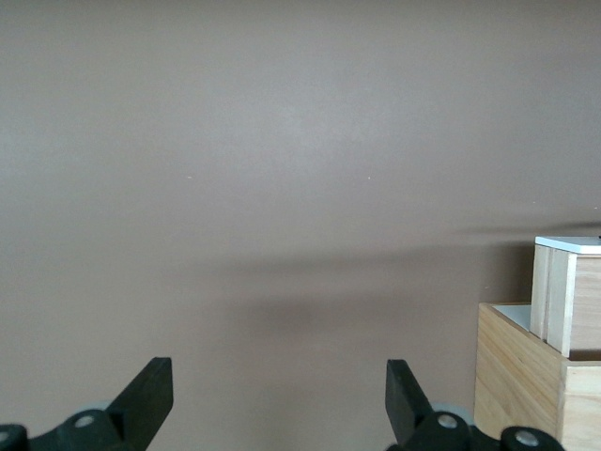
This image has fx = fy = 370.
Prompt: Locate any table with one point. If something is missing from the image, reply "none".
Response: none

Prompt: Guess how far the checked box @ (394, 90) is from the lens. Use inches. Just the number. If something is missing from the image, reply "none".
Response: none

